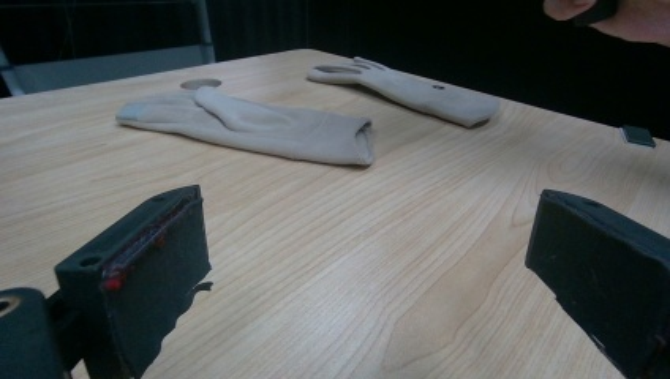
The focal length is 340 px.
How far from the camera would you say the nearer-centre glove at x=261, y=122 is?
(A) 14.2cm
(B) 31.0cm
(B)
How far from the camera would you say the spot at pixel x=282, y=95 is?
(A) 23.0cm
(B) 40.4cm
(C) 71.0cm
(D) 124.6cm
(B)
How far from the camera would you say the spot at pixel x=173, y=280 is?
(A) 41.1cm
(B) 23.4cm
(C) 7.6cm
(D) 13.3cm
(C)
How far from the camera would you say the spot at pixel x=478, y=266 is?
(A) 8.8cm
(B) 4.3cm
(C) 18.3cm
(C)
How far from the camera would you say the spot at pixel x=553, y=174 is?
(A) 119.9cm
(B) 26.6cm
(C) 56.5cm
(B)
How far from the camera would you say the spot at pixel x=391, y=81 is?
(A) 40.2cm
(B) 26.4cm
(A)
